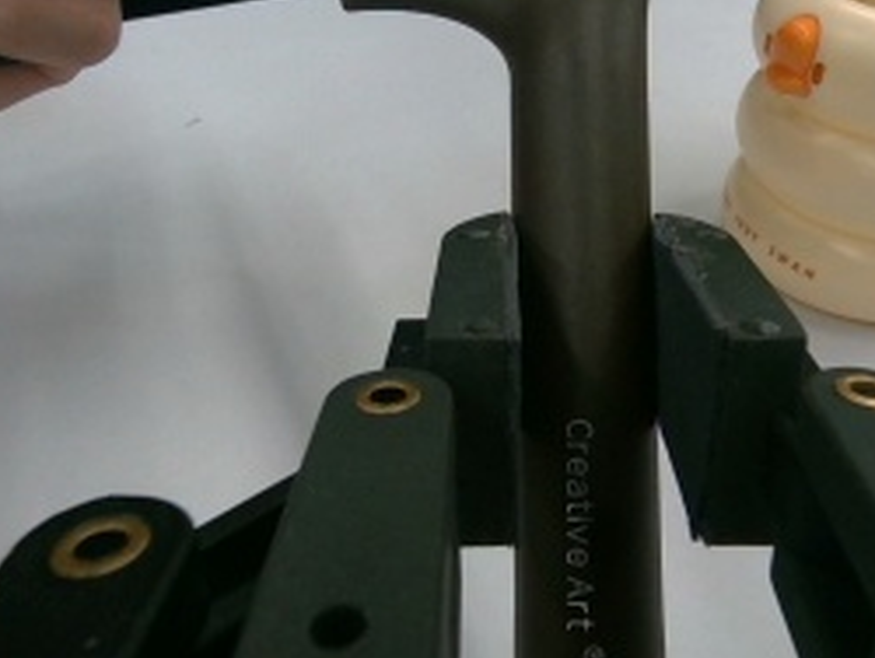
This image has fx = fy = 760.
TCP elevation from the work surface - 0.096 metres
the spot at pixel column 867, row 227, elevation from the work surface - 0.040 metres
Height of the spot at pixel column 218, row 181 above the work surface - 0.000 metres
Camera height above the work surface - 0.174 metres
